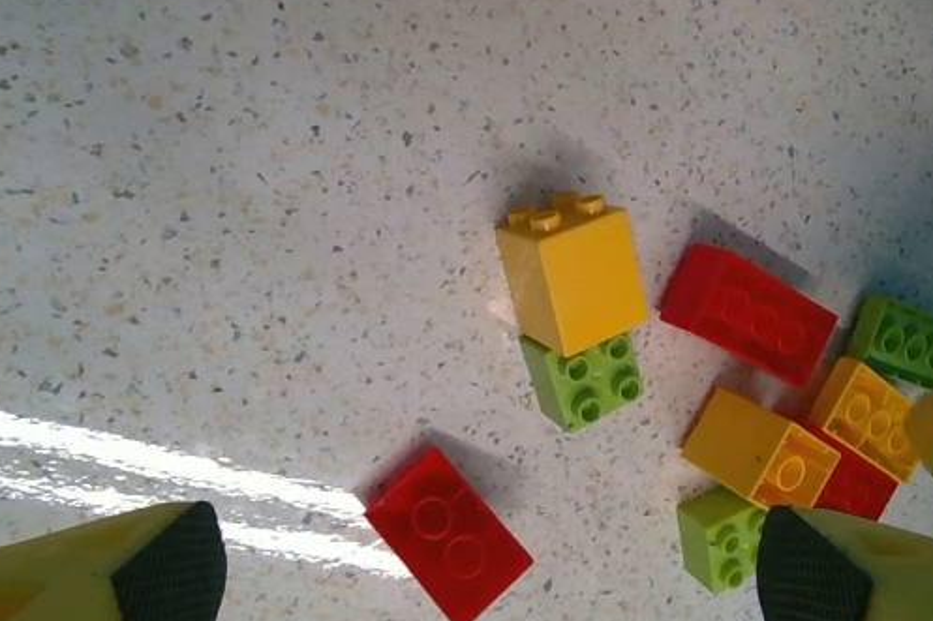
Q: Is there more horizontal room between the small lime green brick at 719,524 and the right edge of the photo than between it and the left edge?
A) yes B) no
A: B
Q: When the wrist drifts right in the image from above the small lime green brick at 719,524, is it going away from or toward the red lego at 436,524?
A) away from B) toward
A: A
